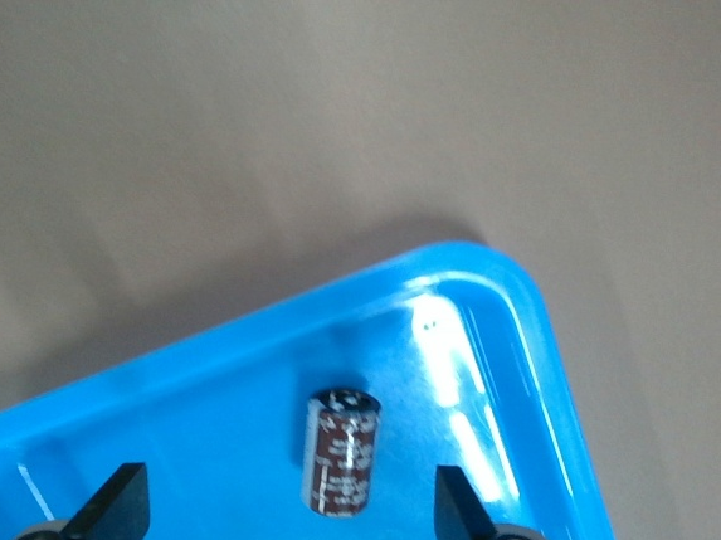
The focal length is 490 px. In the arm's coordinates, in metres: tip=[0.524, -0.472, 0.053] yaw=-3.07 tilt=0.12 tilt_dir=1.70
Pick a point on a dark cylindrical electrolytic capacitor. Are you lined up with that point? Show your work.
Dark cylindrical electrolytic capacitor: pixel (342, 453)
Going straight down, the gripper lands at: (298, 419)
Error right in the picture ≈ 0.019 m
Error up in the picture ≈ -0.003 m
Picture right, in the arm's axes = (cos(yaw), sin(yaw)) = (cos(-3.07), sin(-3.07)) = (-0.997, -0.072)
Picture up, in the arm's axes = (-sin(yaw), cos(yaw)) = (0.072, -0.997)
Move = error right · picture right + error up · picture up = 0.019 · (-0.997, -0.072) + (-0.003) · (0.072, -0.997) = (-0.019, 0.002) m
Goal = tip + move = (0.524, -0.472) + (-0.019, 0.002) = (0.505, -0.470) m
Distance to move = √((-0.019)² + 0.002²) = 0.019 m
Lined up (within 0.02 m)? 0.019 < 0.02, so yes
